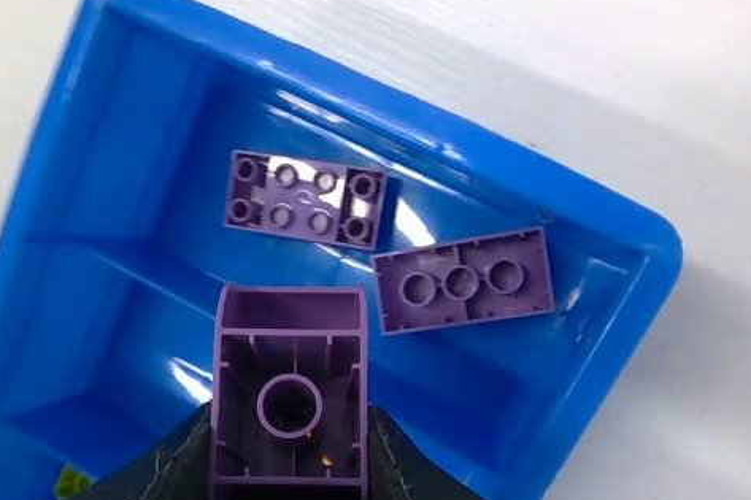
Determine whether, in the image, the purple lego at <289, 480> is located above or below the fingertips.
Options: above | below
below
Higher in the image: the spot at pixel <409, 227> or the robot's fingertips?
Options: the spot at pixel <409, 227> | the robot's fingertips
the spot at pixel <409, 227>
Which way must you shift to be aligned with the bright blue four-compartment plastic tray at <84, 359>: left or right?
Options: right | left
left
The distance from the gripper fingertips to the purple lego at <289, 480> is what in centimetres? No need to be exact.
3 centimetres
